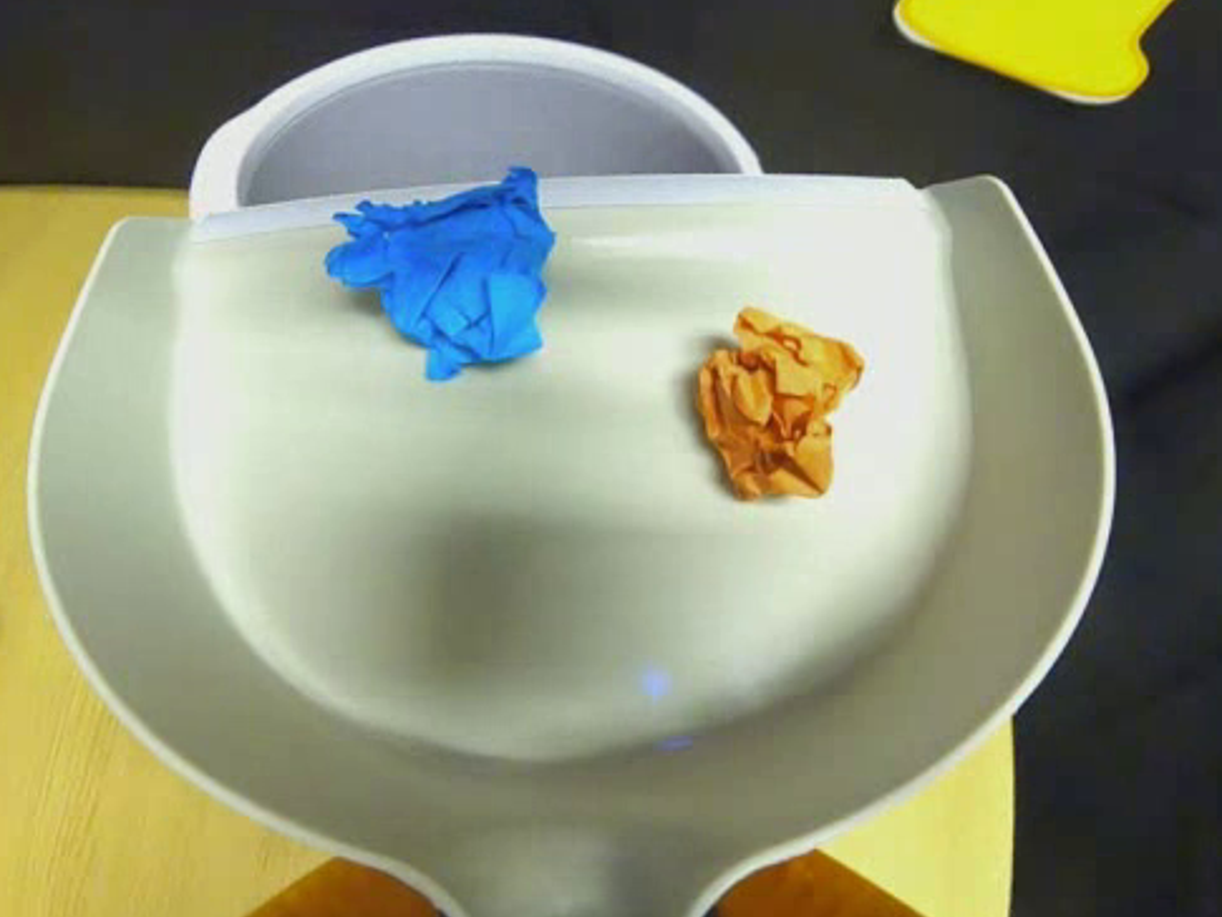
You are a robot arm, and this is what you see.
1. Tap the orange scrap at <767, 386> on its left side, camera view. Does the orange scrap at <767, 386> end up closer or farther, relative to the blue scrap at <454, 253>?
farther
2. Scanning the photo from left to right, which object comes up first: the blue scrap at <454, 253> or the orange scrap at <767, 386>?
the blue scrap
